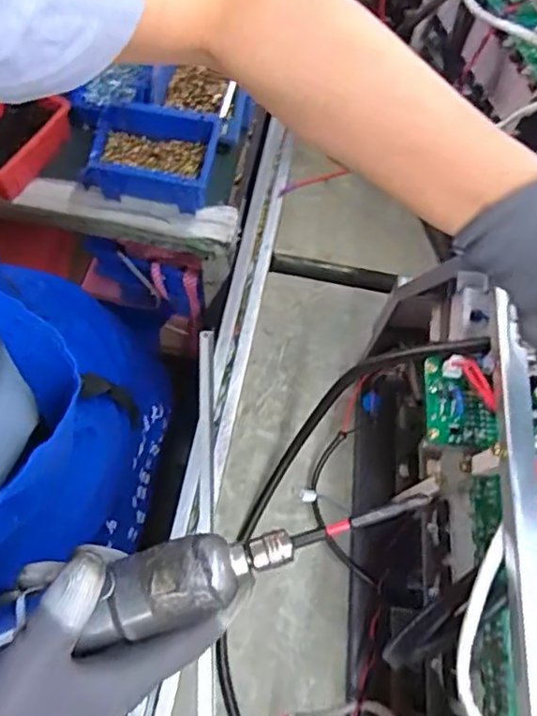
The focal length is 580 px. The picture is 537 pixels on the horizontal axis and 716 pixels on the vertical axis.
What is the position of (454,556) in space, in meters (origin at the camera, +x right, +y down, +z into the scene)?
(0.139, 0.146, 0.455)

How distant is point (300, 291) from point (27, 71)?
48.3 cm

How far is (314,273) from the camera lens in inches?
29.12

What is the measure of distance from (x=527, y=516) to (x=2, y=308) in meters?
0.302

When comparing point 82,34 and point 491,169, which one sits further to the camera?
point 491,169

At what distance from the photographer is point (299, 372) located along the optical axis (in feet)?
2.224

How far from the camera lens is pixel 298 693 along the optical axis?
1.857ft

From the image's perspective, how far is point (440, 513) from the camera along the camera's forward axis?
1.542 ft

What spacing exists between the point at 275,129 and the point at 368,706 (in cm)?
66.9

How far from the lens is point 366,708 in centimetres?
52.6

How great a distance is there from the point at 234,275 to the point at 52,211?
238mm

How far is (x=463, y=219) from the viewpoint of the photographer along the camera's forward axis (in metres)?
0.294

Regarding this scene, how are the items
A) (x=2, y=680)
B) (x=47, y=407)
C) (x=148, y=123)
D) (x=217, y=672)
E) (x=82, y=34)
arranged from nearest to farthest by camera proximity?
(x=82, y=34), (x=2, y=680), (x=47, y=407), (x=217, y=672), (x=148, y=123)

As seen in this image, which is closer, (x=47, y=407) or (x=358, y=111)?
(x=358, y=111)

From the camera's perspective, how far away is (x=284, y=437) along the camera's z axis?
0.646 metres

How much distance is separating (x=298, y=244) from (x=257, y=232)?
59 mm

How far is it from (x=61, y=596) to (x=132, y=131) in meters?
0.590

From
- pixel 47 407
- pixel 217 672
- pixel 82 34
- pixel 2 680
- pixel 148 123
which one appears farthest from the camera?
pixel 148 123

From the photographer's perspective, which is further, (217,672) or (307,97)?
(217,672)

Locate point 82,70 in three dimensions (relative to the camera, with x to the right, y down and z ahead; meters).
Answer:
(-0.091, -0.140, 0.270)

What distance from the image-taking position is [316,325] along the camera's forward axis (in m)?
0.699

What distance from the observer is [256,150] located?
0.781 meters

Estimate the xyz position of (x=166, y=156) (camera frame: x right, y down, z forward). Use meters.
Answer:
(-0.128, -0.254, 0.709)
